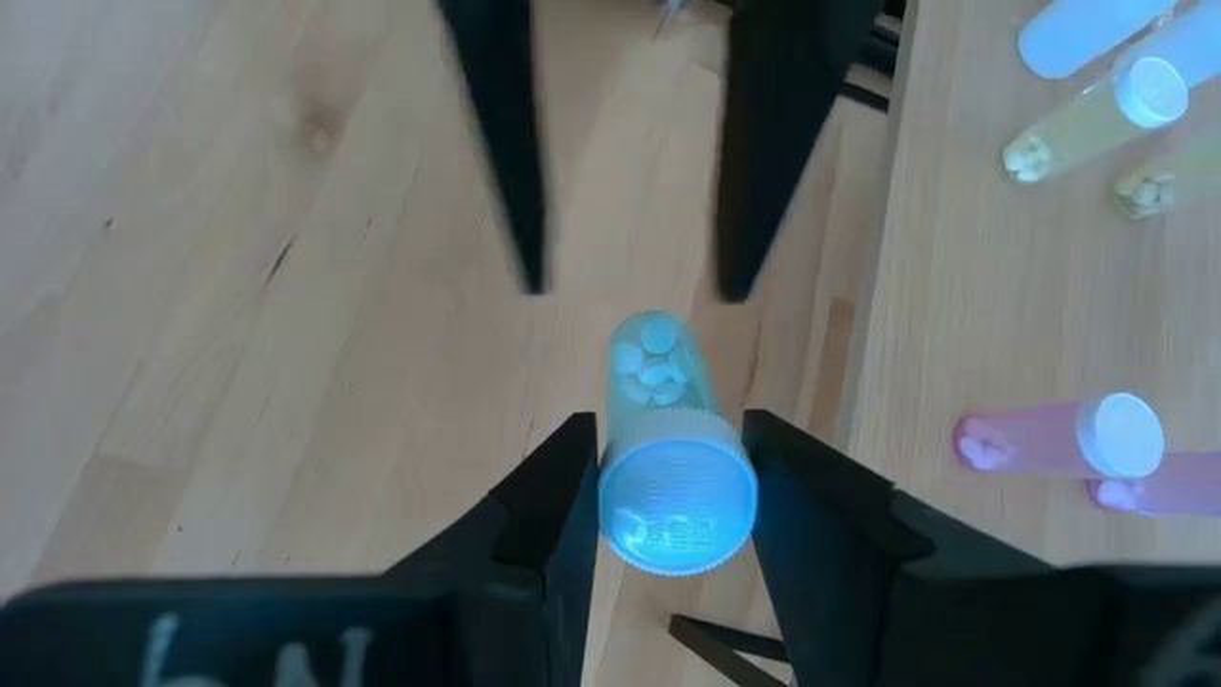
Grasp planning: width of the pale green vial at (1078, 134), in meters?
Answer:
0.027 m
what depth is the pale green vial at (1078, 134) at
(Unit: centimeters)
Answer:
25.6 cm
